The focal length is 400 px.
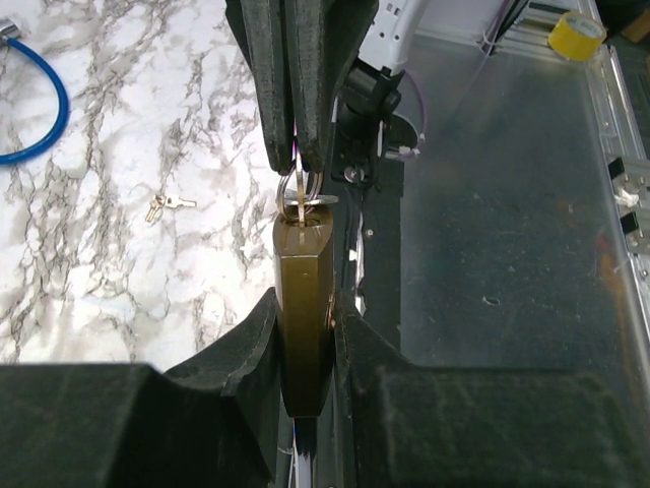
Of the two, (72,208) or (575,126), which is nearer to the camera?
(72,208)

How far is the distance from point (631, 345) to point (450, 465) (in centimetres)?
71.2

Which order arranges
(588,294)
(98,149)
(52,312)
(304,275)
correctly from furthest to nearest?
1. (588,294)
2. (98,149)
3. (52,312)
4. (304,275)

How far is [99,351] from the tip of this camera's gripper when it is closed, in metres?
0.417

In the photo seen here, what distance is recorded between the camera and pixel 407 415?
0.101ft

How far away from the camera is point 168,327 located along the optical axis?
483 millimetres

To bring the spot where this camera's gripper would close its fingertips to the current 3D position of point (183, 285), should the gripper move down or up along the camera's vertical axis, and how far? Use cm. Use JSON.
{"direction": "down", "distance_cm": 2.7}

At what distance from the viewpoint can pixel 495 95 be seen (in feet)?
2.408

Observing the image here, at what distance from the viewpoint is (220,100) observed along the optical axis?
24.80 inches

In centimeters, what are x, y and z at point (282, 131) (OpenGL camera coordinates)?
(-1.1, 2.8, -9.4)

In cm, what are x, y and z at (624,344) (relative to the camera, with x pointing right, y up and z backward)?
(43.4, -13.9, -57.6)

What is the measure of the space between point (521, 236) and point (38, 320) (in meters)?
0.671

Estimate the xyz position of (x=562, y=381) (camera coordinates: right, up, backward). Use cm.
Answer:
(2.1, -1.2, -3.5)

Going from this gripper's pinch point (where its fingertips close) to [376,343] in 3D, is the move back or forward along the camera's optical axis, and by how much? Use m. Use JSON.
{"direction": "back", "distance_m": 0.058}

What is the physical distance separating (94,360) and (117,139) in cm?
31.1

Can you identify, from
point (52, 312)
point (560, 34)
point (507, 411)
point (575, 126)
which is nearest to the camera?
point (507, 411)

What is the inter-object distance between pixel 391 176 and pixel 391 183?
13 millimetres

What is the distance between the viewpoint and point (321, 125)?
9.5 centimetres

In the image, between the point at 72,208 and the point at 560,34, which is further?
the point at 560,34

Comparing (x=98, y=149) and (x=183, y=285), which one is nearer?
(x=183, y=285)

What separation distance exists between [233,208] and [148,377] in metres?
0.543

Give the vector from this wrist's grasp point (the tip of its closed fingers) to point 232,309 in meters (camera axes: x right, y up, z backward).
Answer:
(-0.115, -0.058, -0.354)

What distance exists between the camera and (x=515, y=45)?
2.622 ft

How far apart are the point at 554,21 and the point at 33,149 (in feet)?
3.309

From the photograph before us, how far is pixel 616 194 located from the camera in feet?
2.250

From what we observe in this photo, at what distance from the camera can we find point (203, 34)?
68.0cm

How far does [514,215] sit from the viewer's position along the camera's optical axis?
63.3cm
